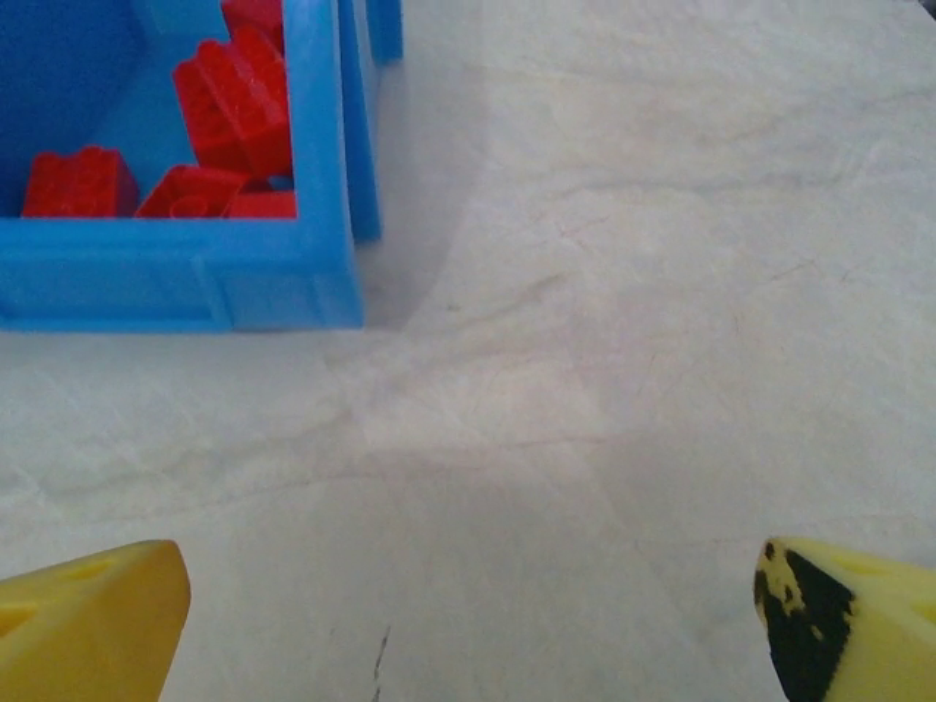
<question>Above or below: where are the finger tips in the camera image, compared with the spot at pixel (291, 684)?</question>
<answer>above</answer>
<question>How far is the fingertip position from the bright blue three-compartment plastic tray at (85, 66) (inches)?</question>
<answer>11.2</answer>
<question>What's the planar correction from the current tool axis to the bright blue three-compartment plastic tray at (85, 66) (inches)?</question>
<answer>6.7 to the left and 3.0 up</answer>
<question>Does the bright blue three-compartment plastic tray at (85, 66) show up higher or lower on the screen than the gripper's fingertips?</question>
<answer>higher</answer>
